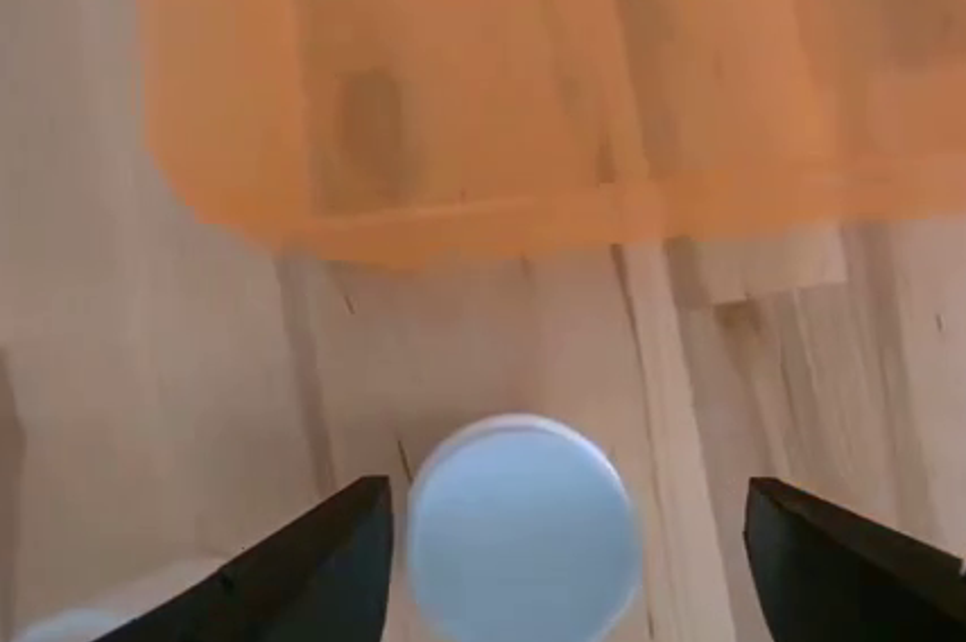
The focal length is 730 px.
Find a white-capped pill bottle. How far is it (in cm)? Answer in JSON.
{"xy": [525, 543], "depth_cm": 11.0}
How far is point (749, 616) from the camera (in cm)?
17.8
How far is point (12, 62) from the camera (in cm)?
18.7
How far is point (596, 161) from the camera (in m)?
0.181
